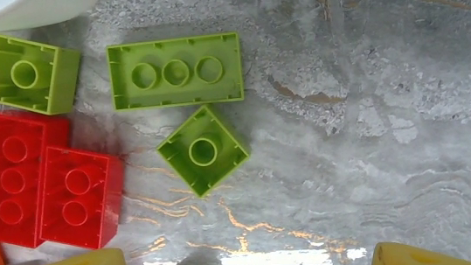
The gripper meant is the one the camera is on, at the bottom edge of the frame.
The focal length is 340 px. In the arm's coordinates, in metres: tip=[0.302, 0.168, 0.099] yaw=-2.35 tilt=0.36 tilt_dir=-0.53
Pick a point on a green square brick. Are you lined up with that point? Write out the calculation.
Green square brick: pixel (204, 150)
Spot straight below the gripper: (262, 185)
Gap right in the image ≈ -0.027 m
Gap up in the image ≈ 0.021 m
Image right, in the arm's axes = (cos(yaw), sin(yaw)) = (cos(-2.35), sin(-2.35)) = (-0.703, -0.711)
Image up, in the arm's axes = (-sin(yaw), cos(yaw)) = (0.711, -0.703)
Move = gap right × image right + gap up × image up = -0.027 × (-0.703, -0.711) + 0.021 × (0.711, -0.703) = (0.034, 0.004) m
Target = tip + move = (0.302, 0.168) + (0.034, 0.004) = (0.336, 0.172) m
Length of the move = √(0.034² + 0.004²) = 0.034 m
Lined up (within 0.02 m)? 0.034 ≥ 0.02, so no
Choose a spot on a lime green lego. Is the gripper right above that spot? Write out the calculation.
Lime green lego: pixel (32, 75)
Spot straight below the gripper: (262, 185)
Gap right in the image ≈ -0.110 m
Gap up in the image ≈ 0.059 m
Image right, in the arm's axes = (cos(yaw), sin(yaw)) = (cos(-2.35), sin(-2.35)) = (-0.703, -0.711)
Image up, in the arm's axes = (-sin(yaw), cos(yaw)) = (0.711, -0.703)
Move = gap right × image right + gap up × image up = -0.110 × (-0.703, -0.711) + 0.059 × (0.711, -0.703) = (0.119, 0.037) m
Target = tip + move = (0.302, 0.168) + (0.119, 0.037) = (0.421, 0.205) m
Length of the move = √(0.119² + 0.037²) = 0.125 m
Lined up (within 0.02 m)? 0.125 ≥ 0.02, so no
